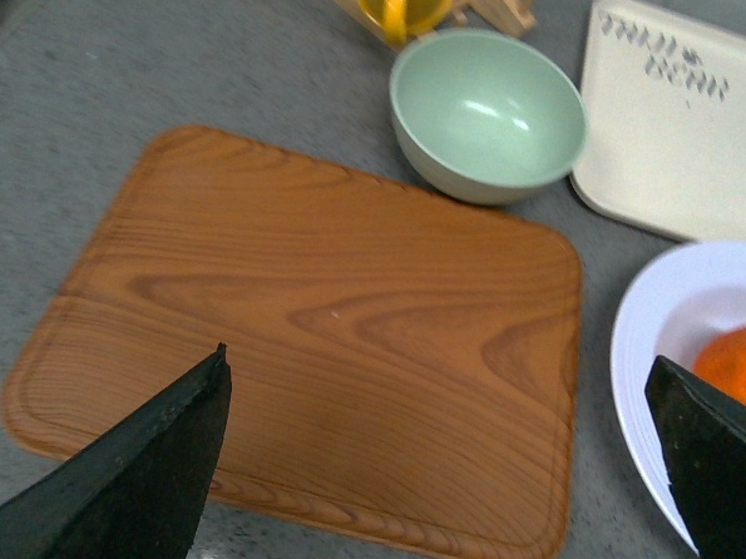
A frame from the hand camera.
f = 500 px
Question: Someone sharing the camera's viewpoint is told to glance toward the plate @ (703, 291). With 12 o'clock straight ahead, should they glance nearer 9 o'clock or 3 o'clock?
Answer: 3 o'clock

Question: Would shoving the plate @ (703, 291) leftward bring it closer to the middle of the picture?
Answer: yes

